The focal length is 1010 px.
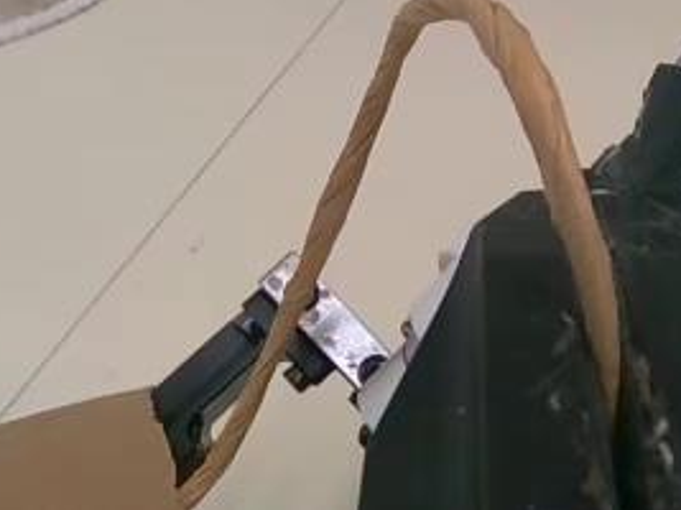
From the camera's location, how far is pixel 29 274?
406 millimetres

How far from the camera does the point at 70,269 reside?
1.336ft

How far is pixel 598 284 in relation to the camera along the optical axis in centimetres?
6.7

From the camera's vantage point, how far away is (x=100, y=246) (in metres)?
0.42

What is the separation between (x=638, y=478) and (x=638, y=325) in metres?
0.01

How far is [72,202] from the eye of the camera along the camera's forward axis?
1.444ft

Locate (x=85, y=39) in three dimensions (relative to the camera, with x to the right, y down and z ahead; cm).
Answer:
(-13.7, -11.8, 56.4)

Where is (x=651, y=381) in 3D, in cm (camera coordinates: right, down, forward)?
(1.9, 0.8, 6.3)

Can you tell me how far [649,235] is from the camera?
0.07m

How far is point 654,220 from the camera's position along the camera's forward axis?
7.6cm

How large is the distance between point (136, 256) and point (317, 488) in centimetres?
13.3

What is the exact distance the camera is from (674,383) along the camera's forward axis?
6.2cm

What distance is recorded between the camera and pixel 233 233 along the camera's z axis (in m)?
0.42

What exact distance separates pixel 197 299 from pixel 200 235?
1.47 inches

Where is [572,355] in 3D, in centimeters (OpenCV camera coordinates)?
(1.5, 0.6, 6.4)
